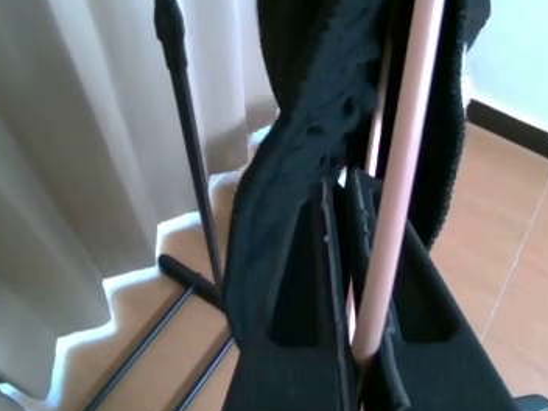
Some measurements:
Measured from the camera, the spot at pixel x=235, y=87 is 120.2 centimeters away.
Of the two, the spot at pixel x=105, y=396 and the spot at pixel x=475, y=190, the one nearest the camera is the spot at pixel x=105, y=396.
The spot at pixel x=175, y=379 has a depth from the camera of 114.3 centimeters.
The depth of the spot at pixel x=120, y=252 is 118.4 centimeters.
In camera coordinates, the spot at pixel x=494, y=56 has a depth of 142.4 centimeters.
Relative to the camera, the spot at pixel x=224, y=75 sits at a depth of 115.0 centimeters.
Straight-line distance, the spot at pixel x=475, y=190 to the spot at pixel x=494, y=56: 38.6 centimeters.
